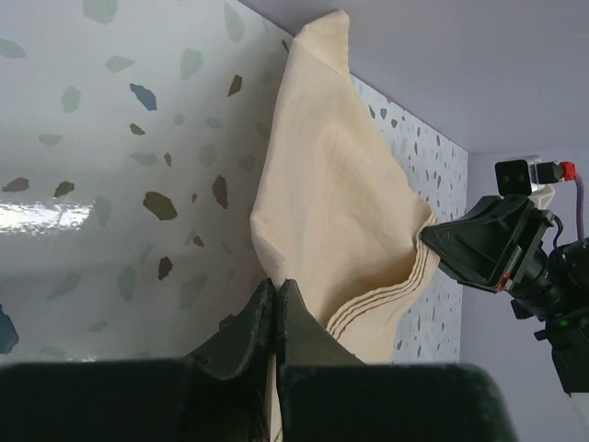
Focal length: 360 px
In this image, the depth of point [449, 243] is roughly 33.9 cm.
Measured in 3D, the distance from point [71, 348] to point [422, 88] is 38.5 cm.
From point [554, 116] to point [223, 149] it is 47.5 cm.
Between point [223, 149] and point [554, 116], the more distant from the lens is point [554, 116].
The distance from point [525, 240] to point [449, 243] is 7.8 cm.
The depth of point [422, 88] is 38.6 cm.
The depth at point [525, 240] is 34.5 cm.
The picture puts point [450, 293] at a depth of 68.2 cm.
